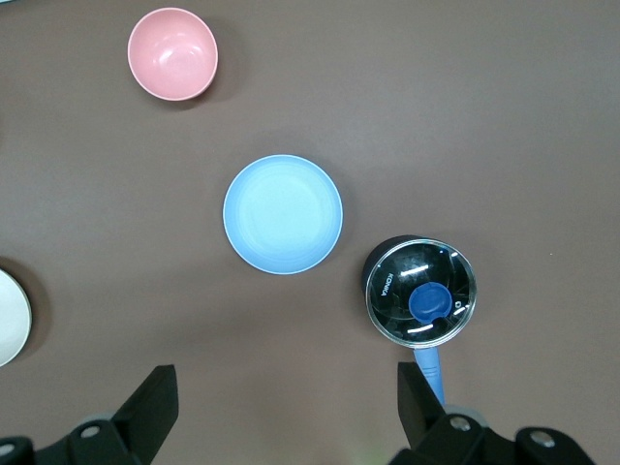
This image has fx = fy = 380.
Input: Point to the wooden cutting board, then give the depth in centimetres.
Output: not in frame
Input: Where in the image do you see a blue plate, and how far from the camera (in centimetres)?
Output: (284, 214), 64.4 centimeters
